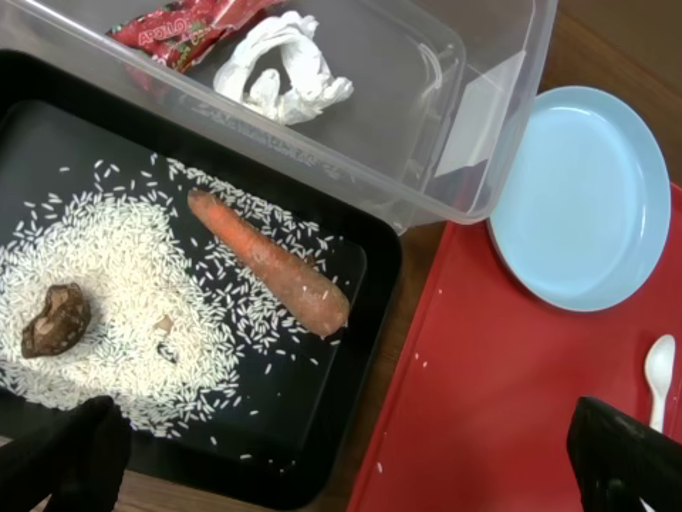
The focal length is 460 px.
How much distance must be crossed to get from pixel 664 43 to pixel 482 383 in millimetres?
364

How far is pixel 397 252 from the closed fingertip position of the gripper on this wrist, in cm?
22.0

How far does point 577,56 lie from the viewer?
0.432 metres

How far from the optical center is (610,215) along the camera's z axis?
1.340 feet

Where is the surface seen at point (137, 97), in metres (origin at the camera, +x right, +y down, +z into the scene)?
(-0.117, -0.091, 0.265)

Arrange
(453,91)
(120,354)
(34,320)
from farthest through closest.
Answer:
(453,91)
(120,354)
(34,320)

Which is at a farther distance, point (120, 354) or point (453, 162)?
point (453, 162)

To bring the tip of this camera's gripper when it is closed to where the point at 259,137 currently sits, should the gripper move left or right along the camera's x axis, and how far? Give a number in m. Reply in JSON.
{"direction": "left", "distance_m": 0.044}

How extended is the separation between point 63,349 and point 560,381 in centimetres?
36.5

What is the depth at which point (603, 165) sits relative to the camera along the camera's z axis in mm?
408

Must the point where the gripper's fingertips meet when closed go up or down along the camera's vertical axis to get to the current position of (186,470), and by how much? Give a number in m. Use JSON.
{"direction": "down", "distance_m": 0.093}

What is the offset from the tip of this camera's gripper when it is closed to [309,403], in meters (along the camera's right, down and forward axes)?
(-0.022, 0.067, 0.222)

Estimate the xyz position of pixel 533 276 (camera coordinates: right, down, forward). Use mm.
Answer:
(160, 17, 380)

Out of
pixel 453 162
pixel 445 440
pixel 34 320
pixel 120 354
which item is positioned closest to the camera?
pixel 34 320

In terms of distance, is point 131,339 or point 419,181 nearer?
point 131,339

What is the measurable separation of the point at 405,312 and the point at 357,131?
14.1 cm

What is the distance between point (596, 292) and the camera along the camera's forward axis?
392 millimetres

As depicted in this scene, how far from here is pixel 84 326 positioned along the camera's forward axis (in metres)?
0.265

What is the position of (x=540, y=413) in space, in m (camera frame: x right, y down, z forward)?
(0.164, 0.129, 0.372)

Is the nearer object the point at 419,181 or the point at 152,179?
the point at 152,179

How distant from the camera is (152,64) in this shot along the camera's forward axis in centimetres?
21.3

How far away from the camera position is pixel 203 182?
1.019 ft

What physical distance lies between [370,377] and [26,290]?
0.226m

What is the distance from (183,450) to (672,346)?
1.375ft

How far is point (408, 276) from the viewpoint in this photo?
0.352 m

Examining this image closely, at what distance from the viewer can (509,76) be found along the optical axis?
296 millimetres

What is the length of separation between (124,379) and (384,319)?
0.166 m
